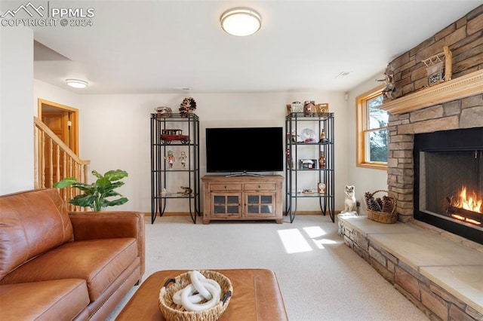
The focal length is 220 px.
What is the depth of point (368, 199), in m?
2.826
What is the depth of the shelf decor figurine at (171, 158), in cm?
405.5
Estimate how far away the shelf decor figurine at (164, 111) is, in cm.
384.6
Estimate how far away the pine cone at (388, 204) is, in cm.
265.2
